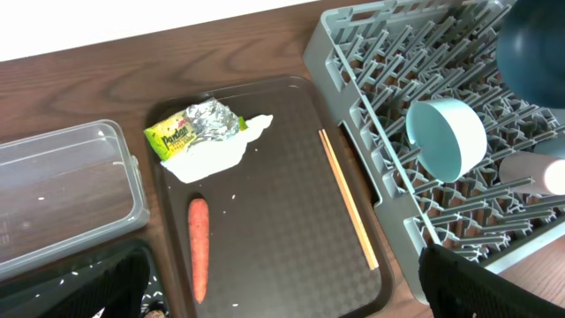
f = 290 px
Seen from the camera, to align the gripper with the carrot, should I move the carrot left or right?
(A) left
(B) right
Answer:
(B)
From the camera's view, is it false that the carrot is to the left of the gripper?
(A) yes
(B) no
Answer:
(B)
